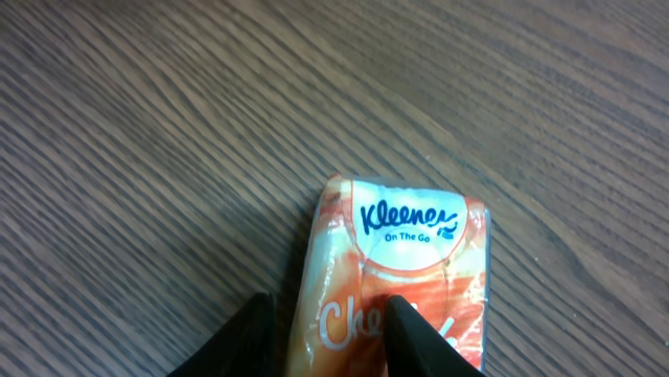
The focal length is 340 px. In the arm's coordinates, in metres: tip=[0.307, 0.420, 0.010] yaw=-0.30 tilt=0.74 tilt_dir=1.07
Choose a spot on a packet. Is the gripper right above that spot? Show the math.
Packet: pixel (400, 237)
Spot straight below the gripper: (330, 312)
Gap right in the picture ~ 0.019 m
Gap up in the picture ~ 0.020 m
Picture right, in the arm's axes = (cos(yaw), sin(yaw)) = (cos(-0.30), sin(-0.30)) = (0.955, -0.296)
Picture up, in the arm's axes = (-sin(yaw), cos(yaw)) = (0.296, 0.955)
Move = gap right * picture right + gap up * picture up = 0.019 * (0.955, -0.296) + 0.020 * (0.296, 0.955) = (0.024, 0.013) m
Goal = tip + move = (0.307, 0.420) + (0.024, 0.013) = (0.331, 0.433) m
Distance to move = sqrt(0.024**2 + 0.013**2) = 0.027 m
Lined up (within 0.02 m)? 0.027 >= 0.02, so no
